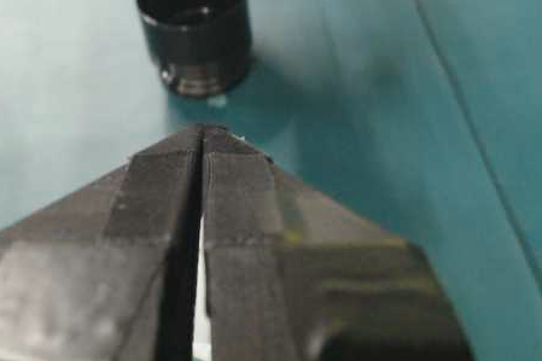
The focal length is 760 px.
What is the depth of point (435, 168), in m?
0.447
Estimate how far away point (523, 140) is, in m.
0.453
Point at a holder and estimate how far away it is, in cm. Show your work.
Pixel: (196, 29)
Edges: (143, 34), (249, 21)
Apparent size = sqrt((249 - 143)^2 + (34 - 21)^2) = 107 px
True size: about 6.7 cm
Depth = focal length * true size / apparent size = 760 * 6.7 / 107 = 47.6 cm
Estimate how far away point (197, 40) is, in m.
0.465
